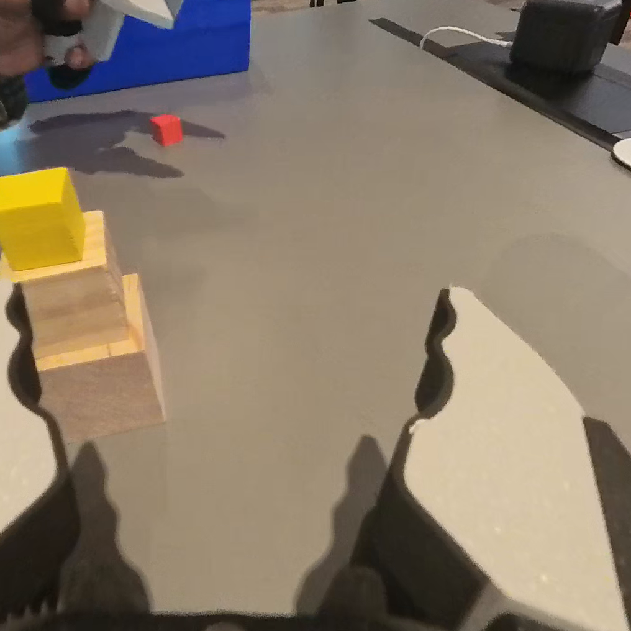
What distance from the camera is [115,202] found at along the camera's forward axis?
0.364m

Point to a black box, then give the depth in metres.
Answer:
(566, 32), 0.521 metres

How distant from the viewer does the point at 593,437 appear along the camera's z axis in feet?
0.291

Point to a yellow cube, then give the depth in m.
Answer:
[36, 219], 0.152 m

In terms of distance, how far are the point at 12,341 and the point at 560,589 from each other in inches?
3.71

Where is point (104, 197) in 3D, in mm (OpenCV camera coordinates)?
(-169, -92, 369)

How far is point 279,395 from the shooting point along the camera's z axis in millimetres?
238

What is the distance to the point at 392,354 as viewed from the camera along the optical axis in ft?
0.859

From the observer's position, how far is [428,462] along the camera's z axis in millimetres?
79

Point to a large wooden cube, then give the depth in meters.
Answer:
(108,393), 0.199 meters

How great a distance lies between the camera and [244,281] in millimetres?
300

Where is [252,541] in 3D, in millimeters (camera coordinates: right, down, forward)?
(-26, 86, 187)

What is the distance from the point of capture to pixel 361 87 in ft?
1.753

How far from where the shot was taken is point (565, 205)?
1.201 ft

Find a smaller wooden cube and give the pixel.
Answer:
[79, 309]

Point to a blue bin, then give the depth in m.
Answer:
(149, 45), 0.516 m

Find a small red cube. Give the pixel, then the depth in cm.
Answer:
[166,128], 42.5 cm
